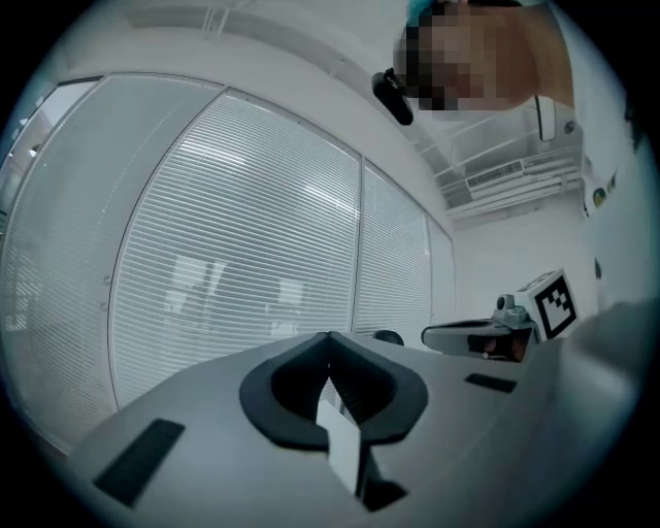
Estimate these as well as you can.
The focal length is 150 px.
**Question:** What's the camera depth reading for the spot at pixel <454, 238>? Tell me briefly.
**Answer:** The range from the camera to the spot at pixel <454, 238> is 2.38 metres.

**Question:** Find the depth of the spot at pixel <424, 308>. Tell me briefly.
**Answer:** Measured from the camera, the spot at pixel <424, 308> is 1.33 metres away.

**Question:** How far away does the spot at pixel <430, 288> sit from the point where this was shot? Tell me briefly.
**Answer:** Seen from the camera, the spot at pixel <430, 288> lies at a depth of 1.46 metres.

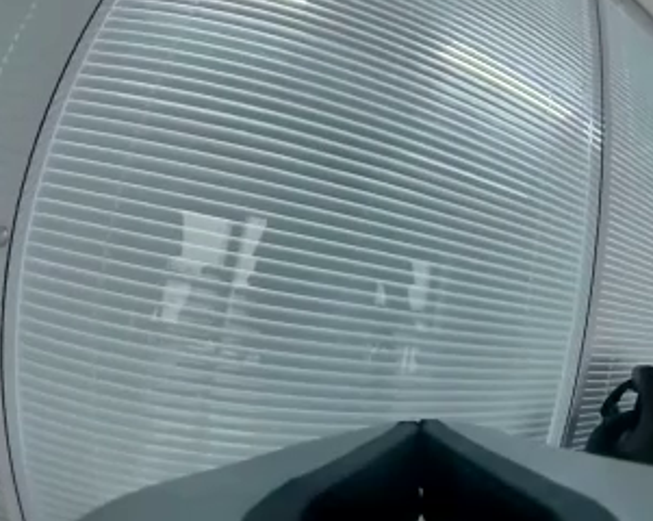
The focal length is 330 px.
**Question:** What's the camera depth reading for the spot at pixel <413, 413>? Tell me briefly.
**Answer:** The range from the camera to the spot at pixel <413, 413> is 0.51 metres.

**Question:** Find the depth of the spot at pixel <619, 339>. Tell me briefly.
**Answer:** Measured from the camera, the spot at pixel <619, 339> is 0.58 metres away.

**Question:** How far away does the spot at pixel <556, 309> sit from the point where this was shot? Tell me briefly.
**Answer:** Seen from the camera, the spot at pixel <556, 309> lies at a depth of 0.56 metres.

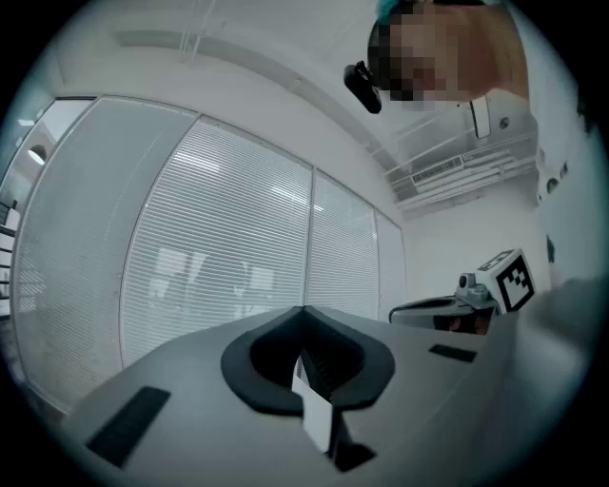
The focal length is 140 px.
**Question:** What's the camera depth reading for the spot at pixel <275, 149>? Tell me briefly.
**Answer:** The range from the camera to the spot at pixel <275, 149> is 1.07 metres.

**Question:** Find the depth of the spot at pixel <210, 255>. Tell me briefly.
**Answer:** Measured from the camera, the spot at pixel <210, 255> is 0.69 metres away.

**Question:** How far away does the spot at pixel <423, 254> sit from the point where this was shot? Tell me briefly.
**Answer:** Seen from the camera, the spot at pixel <423, 254> lies at a depth of 2.31 metres.

